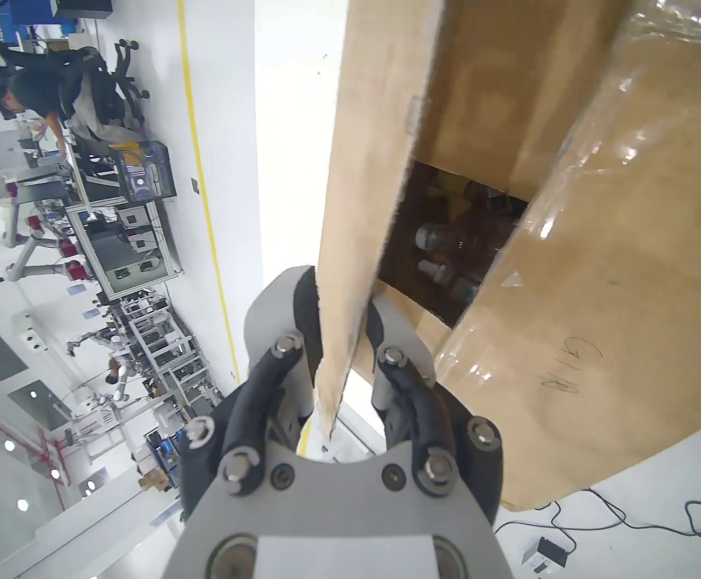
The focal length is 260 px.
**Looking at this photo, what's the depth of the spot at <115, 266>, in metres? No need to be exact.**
3.0

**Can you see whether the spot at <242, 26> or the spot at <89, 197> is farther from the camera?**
spot at <89, 197>

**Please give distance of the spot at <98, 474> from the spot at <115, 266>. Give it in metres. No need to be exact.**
4.8

